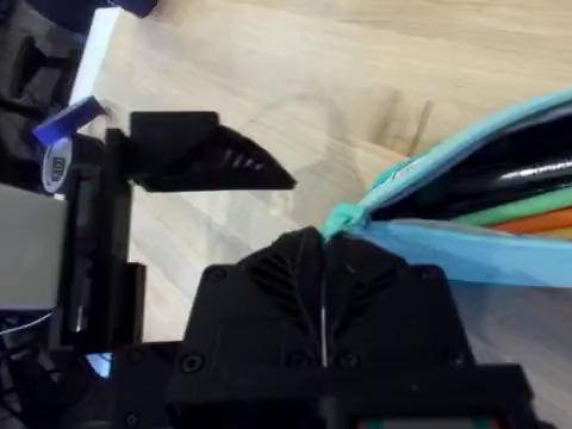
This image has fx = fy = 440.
Q: Check whether the distance from the camera to pixel column 250, row 205 is below 70 centimeters. Yes or no?
A: Yes
Q: Can you tell me which is farther away, pixel column 41, row 302 or pixel column 194, row 48?
A: Pixel column 194, row 48
Q: In the actual world, pixel column 194, row 48 is how far from pixel column 39, row 364?
A: 266.0 centimeters
